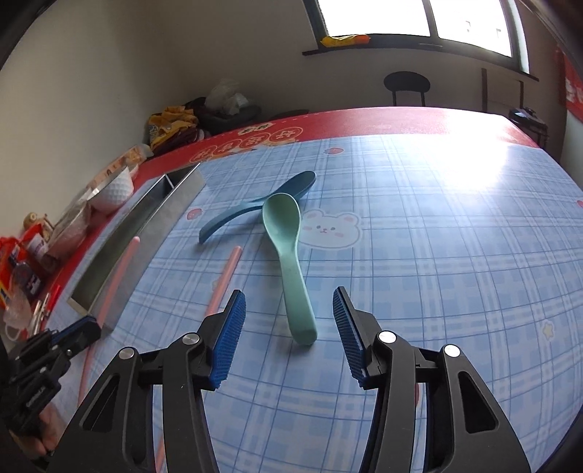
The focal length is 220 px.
What's the distance from my viewpoint to the surface at (248, 195)?

approx. 28.4 centimetres

Determine the distance from the surface at (121, 307) to the surface at (291, 84).

approx. 125.7 centimetres

From the camera, how far is the surface at (267, 279)?

approx. 18.1 centimetres

how far the surface at (248, 195) from the surface at (438, 88)

approx. 126.4 centimetres

What's the as-the-crow-flies distance from the surface at (267, 279) to the surface at (369, 388)?

approx. 12.9 centimetres

So how far away from us is the surface at (291, 84) in this picture?

approx. 101.1 centimetres

I'd like the distance from the camera to the surface at (423, 78).

approx. 72.2 centimetres

